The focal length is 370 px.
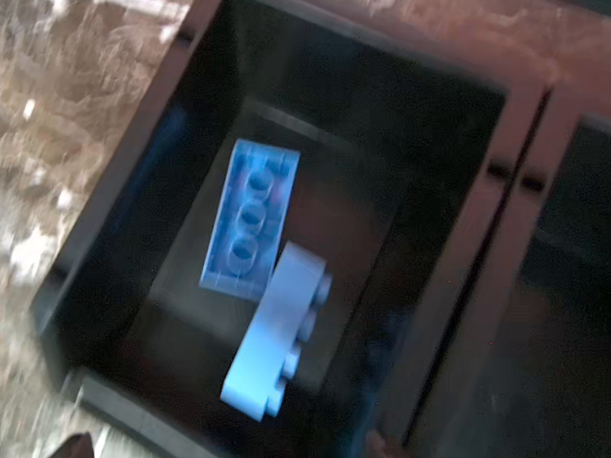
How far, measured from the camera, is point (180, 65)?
0.13 metres

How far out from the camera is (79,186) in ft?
0.63

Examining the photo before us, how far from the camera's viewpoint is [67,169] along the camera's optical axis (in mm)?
194

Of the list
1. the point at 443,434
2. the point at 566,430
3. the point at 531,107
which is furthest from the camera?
the point at 566,430

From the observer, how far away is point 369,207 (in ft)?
0.67

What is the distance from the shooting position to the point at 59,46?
20.7cm

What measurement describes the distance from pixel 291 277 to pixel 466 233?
0.07 meters

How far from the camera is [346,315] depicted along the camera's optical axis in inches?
7.57

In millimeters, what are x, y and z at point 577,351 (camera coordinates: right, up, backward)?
(120, -53, -201)

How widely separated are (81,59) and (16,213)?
0.317 feet

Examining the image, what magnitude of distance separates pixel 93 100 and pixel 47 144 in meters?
0.04

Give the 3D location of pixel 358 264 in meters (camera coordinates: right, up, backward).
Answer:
(0.024, -0.017, -0.198)

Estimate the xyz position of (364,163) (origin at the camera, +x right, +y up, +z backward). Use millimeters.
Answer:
(28, 32, -207)

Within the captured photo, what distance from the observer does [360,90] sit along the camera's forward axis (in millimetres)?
161

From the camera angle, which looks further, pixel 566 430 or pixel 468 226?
pixel 566 430

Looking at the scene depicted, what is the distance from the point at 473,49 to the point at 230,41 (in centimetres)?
14.0

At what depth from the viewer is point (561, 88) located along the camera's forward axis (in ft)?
0.45

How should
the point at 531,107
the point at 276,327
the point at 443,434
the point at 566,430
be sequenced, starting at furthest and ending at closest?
the point at 566,430 → the point at 276,327 → the point at 531,107 → the point at 443,434

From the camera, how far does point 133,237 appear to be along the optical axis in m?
0.14

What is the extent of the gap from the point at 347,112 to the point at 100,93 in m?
0.14

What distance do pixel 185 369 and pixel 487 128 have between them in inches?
6.30

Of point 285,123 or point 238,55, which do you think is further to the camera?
point 285,123

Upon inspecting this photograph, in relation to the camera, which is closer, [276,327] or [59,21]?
[276,327]
